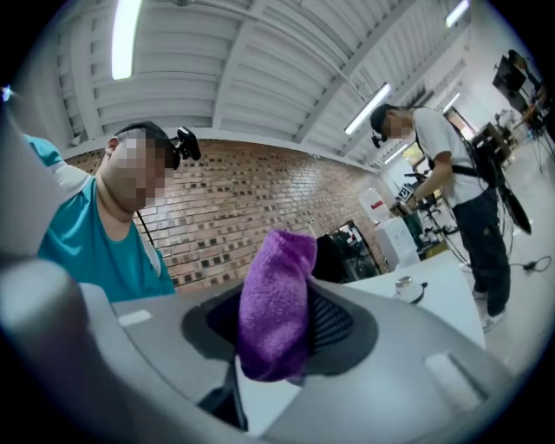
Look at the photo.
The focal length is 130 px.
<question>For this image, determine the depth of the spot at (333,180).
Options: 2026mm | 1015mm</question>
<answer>2026mm</answer>
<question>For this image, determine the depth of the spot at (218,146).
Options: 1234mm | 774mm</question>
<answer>1234mm</answer>
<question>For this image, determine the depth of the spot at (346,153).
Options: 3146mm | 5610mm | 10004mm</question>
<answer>3146mm</answer>
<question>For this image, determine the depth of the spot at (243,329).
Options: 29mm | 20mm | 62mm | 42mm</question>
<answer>62mm</answer>
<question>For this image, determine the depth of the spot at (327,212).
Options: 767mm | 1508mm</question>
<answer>1508mm</answer>
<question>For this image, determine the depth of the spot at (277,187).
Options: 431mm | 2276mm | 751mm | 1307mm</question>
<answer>1307mm</answer>
